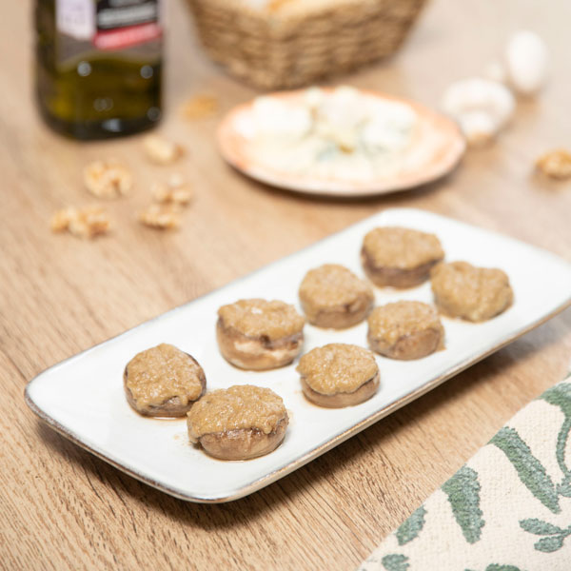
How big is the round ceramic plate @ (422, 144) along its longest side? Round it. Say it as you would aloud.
Fourteen centimetres.

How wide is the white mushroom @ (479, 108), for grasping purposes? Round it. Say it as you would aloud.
Four centimetres.

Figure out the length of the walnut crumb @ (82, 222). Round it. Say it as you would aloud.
Three centimetres.

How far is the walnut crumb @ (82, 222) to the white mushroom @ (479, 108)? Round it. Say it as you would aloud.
Twenty-eight centimetres.

